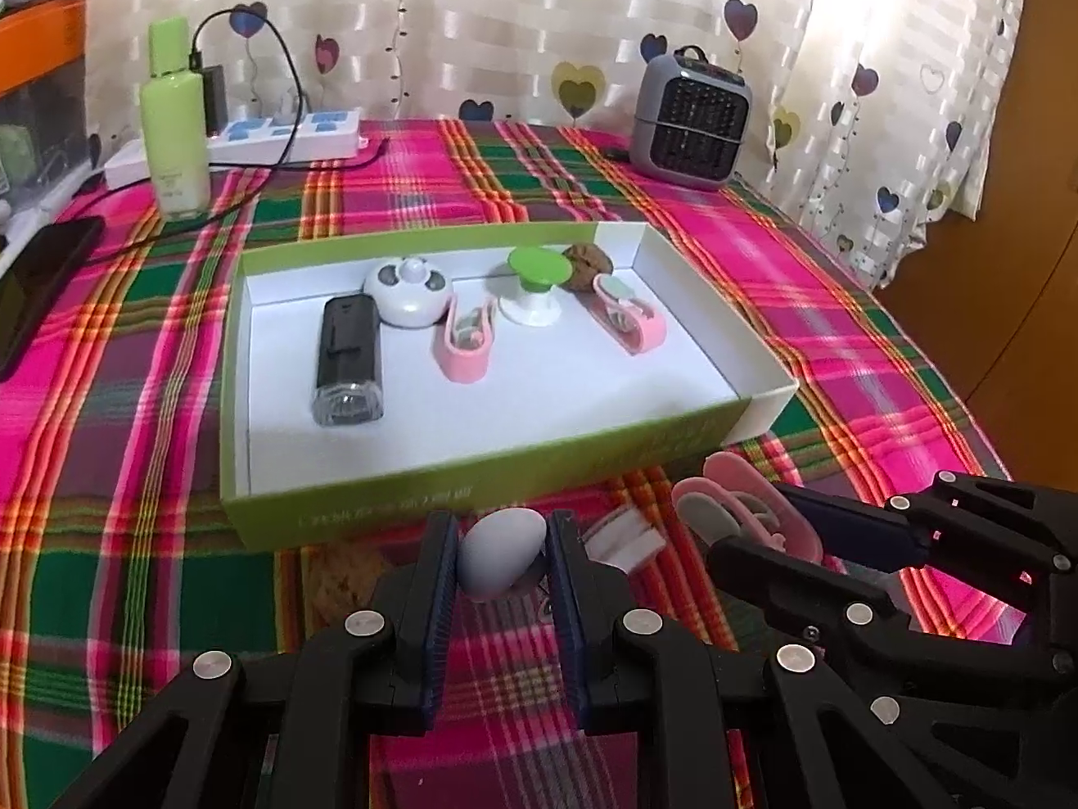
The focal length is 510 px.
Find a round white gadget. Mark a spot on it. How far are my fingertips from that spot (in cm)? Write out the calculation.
Where the fingertips would meet: pixel (498, 529), depth ≈ 13.1 cm
Round white gadget: pixel (411, 292), depth ≈ 23.7 cm
Ahead = object depth - fingertip depth = 23.7 - 13.1 = 10.6 cm
Right of the fingertips ≈ -4.2 cm
Down from the fingertips ≈ -8.5 cm
Straight-line distance = √(ahead² + right² + down²) = √(10.6² + (-4.2)² + (-8.5)²) = 14.2 cm
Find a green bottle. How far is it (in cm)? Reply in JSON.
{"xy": [174, 93], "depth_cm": 23.8}
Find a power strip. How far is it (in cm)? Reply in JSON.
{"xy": [329, 133], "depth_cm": 37.7}
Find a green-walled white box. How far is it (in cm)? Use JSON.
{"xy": [561, 411], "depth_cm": 22.3}
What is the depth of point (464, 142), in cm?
45.3
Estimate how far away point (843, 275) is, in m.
0.395
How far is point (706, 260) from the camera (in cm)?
34.8
